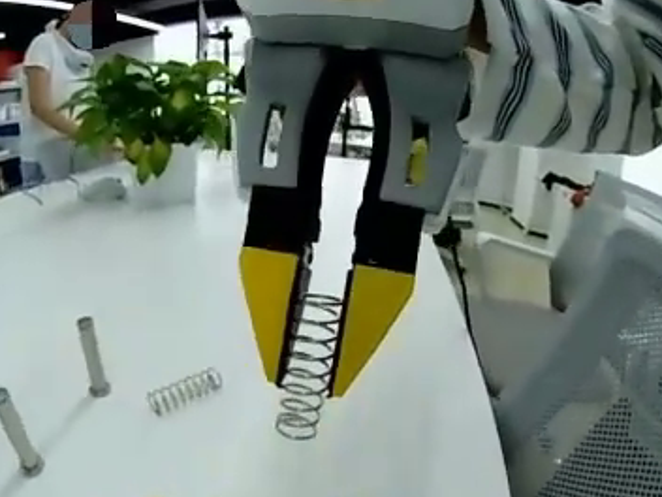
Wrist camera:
The loose spring at (187, 394) sits 23.9 cm from the camera.
Pixel (46, 202) sits 82.0 cm from the camera.
Pixel (497, 177) sits 514.7 cm from the camera.
Pixel (258, 168) sits 13.6 cm from the camera.
Pixel (407, 59) sits 13.4 cm from the camera.
